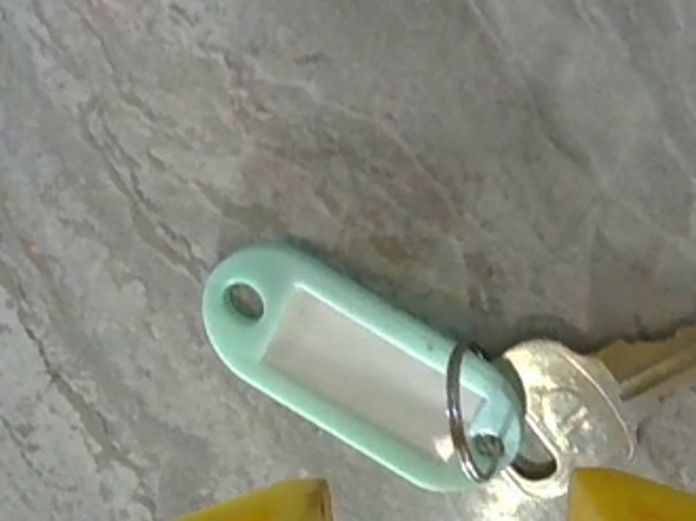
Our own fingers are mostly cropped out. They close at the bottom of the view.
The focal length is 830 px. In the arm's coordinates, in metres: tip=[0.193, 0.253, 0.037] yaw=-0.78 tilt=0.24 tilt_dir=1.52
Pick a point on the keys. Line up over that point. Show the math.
Keys: at (597, 391)
Where the gripper would land: (475, 413)
Gap right in the image ≈ 0.017 m
Gap up in the image ≈ 0.004 m
Image right, in the arm's axes = (cos(yaw), sin(yaw)) = (cos(-0.78), sin(-0.78)) = (0.711, -0.703)
Image up, in the arm's axes = (-sin(yaw), cos(yaw)) = (0.703, 0.711)
Move = gap right × image right + gap up × image up = 0.017 × (0.711, -0.703) + 0.004 × (0.703, 0.711) = (0.015, -0.009) m
New position = tip + move = (0.193, 0.253) + (0.015, -0.009) = (0.208, 0.244) m
Distance to move = √(0.015² + (-0.009)²) = 0.017 m
Already lined up (within 0.02 m)? 0.017 < 0.02, so yes
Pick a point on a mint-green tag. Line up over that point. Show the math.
Mint-green tag: at (334, 359)
Where the gripper would land: (475, 413)
Gap right in the image ≈ -0.019 m
Gap up in the image ≈ 0.008 m
Image right, in the arm's axes = (cos(yaw), sin(yaw)) = (cos(-0.78), sin(-0.78)) = (0.711, -0.703)
Image up, in the arm's axes = (-sin(yaw), cos(yaw)) = (0.703, 0.711)
Move = gap right × image right + gap up × image up = -0.019 × (0.711, -0.703) + 0.008 × (0.703, 0.711) = (-0.008, 0.019) m
New position = tip + move = (0.193, 0.253) + (-0.008, 0.019) = (0.185, 0.272) m
Distance to move = √((-0.008)² + 0.019²) = 0.021 m
Already lined up (within 0.02 m)? 0.021 ≥ 0.02, so no
